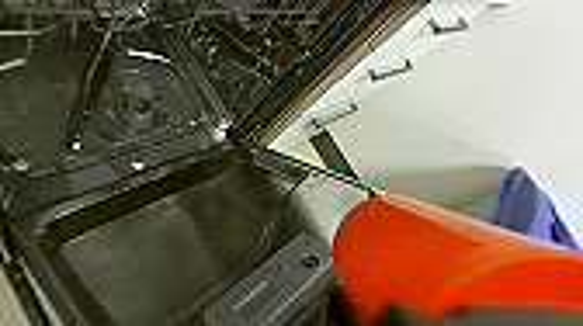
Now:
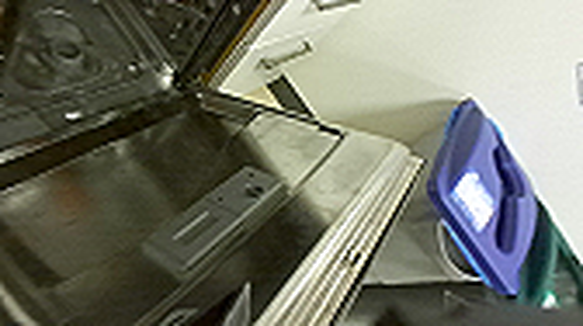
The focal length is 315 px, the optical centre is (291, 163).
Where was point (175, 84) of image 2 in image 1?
[228, 139]
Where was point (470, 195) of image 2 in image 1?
hidden
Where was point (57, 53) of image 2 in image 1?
[133, 108]
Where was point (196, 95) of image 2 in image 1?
[249, 151]
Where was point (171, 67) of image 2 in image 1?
[227, 123]
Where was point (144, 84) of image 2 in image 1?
[202, 138]
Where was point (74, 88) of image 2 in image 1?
[141, 140]
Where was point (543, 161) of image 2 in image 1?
out of view
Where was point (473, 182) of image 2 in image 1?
hidden
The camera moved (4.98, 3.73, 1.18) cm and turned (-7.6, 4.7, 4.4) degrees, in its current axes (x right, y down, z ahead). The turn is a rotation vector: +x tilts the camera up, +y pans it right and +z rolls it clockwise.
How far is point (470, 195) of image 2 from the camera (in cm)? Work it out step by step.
Same point in image 1: hidden, so can't triangulate
Depth by eye ≈ 63.9 cm
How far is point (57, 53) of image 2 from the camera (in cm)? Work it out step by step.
Same point in image 1: (133, 108)
Lens distortion: small
With the camera's turn undone = (133, 108) rotated by (7.6, -4.7, -4.4) degrees = (88, 74)
Disparity in x = 88 - 57 = 31 px
Pixels from centre = 88 - 291 = -203 px
Depth = (focal length · move right - pixels from centre · move ahead) / disparity = (315 · 4.98 - (-203) · 1.18) / 31 = (1568.7 - (-239.54)) / 31 = 1808.24 / 31 = 58.3 cm
